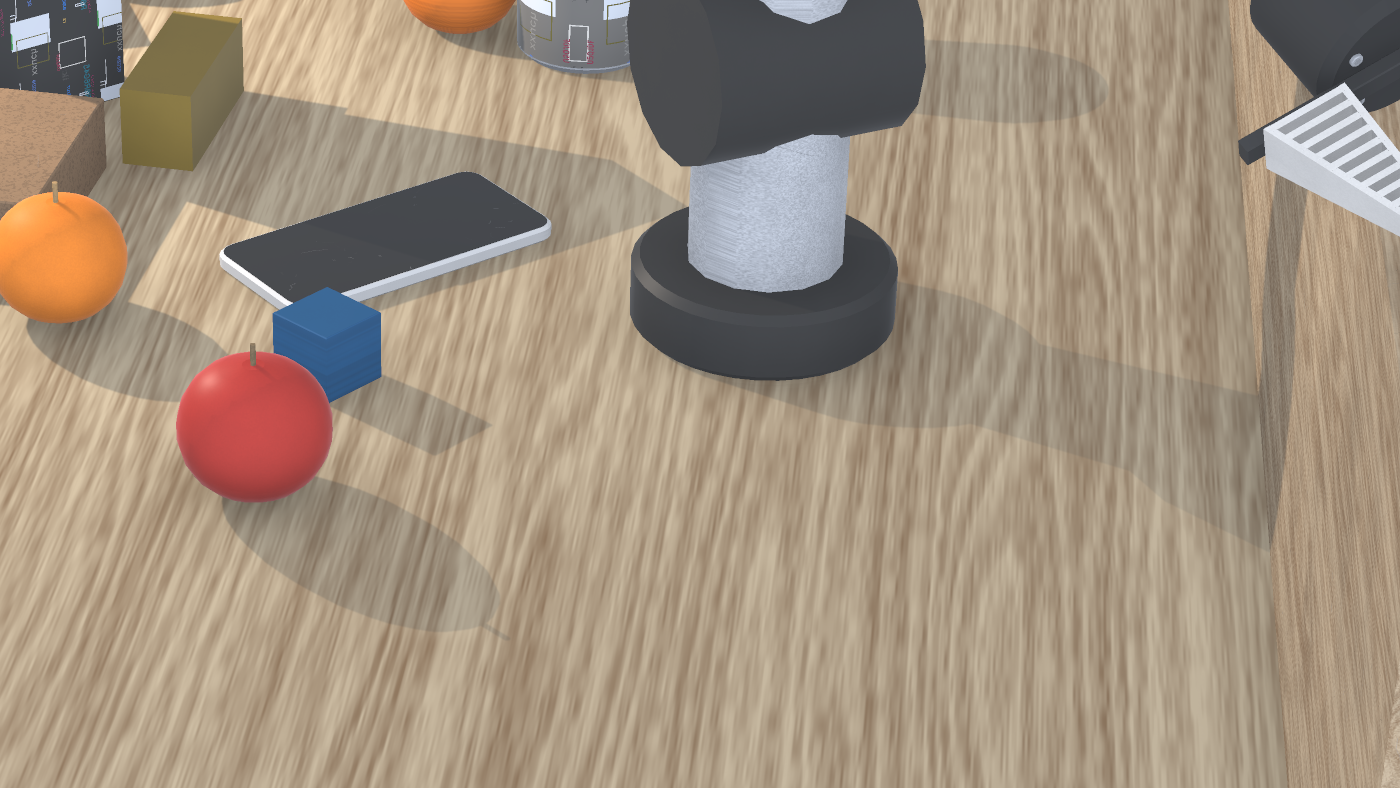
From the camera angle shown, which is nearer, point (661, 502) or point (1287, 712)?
point (1287, 712)

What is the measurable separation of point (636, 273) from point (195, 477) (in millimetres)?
254

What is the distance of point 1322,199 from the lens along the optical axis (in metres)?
1.635

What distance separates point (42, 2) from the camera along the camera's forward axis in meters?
2.051

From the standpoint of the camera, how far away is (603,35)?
7.017 feet

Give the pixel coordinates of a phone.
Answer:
(387, 241)

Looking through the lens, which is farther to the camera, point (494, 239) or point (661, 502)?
point (494, 239)

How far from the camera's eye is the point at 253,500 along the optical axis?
1749mm

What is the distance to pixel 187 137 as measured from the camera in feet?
6.656

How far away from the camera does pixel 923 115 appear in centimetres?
212.3

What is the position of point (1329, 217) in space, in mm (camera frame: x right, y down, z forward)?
(252, -71, 1601)

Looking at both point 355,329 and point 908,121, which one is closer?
point 355,329

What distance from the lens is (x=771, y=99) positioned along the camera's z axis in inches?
71.03

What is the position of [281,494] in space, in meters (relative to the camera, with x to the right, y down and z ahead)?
(-0.183, 0.044, 1.747)

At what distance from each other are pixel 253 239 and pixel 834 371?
300mm

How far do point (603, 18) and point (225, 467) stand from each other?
0.490 metres

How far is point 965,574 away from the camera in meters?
1.734

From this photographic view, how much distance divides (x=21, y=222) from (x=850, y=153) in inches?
17.80
